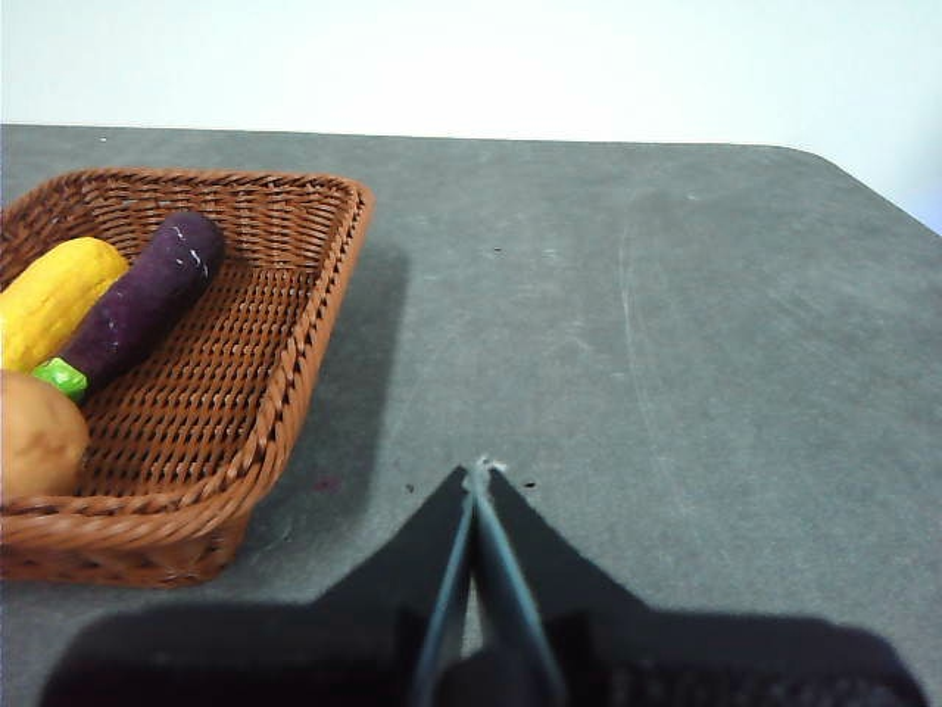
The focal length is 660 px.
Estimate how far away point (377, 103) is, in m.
0.683
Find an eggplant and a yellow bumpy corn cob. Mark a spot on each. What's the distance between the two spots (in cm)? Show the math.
Eggplant: at (144, 302), depth: about 31.7 cm
Yellow bumpy corn cob: at (44, 305), depth: about 29.9 cm
Difference across the image: about 3.6 cm
Depth difference = 31.7 - 29.9 = 1.8 cm
Straight-line distance = sqrt(difference across the image^2 + depth difference^2) = sqrt(3.6^2 + 1.8^2) = 4.0 cm
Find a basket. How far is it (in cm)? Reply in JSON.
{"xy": [195, 430], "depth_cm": 30.2}
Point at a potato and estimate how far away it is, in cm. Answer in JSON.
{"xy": [44, 441], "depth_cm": 22.5}
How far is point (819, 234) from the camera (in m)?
0.541
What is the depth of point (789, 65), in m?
0.677
